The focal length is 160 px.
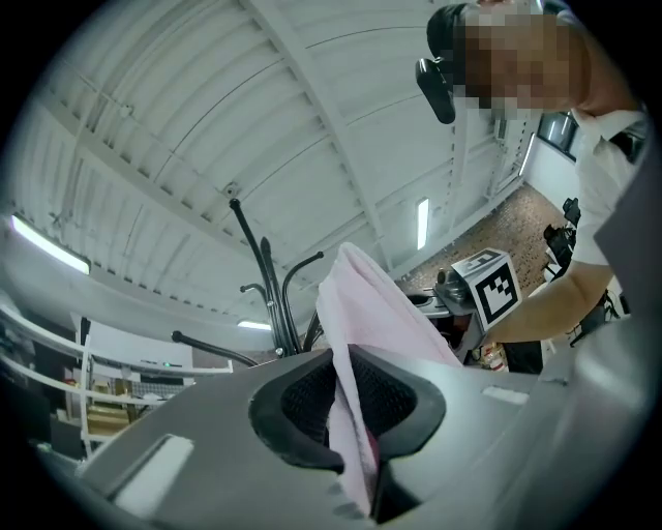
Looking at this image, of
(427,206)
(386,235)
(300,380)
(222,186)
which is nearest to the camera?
(300,380)

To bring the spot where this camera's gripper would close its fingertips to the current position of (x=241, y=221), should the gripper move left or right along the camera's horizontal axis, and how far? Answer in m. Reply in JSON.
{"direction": "left", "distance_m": 0.187}

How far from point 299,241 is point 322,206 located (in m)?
0.54

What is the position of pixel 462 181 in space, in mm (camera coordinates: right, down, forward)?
(2038, -1373, 1889)

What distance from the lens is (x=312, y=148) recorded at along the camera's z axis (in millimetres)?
1167

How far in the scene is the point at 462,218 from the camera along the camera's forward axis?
2.90 metres

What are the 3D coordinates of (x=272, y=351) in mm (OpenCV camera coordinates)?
(-1571, 2120, 3531)

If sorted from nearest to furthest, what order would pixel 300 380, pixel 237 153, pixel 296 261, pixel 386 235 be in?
pixel 300 380 < pixel 237 153 < pixel 296 261 < pixel 386 235

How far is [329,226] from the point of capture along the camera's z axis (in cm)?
193.5

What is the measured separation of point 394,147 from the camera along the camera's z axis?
4.587 ft

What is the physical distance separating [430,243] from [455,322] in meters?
3.52

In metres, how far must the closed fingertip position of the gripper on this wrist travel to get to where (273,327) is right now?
0.21

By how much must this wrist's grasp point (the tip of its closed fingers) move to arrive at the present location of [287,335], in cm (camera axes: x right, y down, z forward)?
(-9.0, 6.4, 14.0)

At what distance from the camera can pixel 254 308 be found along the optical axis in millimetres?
2652

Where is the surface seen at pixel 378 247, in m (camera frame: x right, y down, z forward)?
(0.777, -0.355, 2.735)

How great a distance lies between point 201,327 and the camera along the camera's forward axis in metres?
2.10

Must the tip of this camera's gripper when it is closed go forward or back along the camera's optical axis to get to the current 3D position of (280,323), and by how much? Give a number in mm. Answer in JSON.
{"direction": "forward", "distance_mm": 157}

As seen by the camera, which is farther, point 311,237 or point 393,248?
point 393,248

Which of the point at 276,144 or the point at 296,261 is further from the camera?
the point at 296,261

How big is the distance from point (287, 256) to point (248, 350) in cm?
261.2

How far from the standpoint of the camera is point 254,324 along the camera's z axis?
2220 millimetres

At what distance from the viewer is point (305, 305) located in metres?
3.11

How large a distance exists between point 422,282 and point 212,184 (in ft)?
11.24

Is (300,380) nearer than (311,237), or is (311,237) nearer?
(300,380)

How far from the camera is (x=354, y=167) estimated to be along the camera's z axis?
1264 millimetres

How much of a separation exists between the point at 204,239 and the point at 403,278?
3226mm

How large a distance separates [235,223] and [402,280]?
9.734 feet
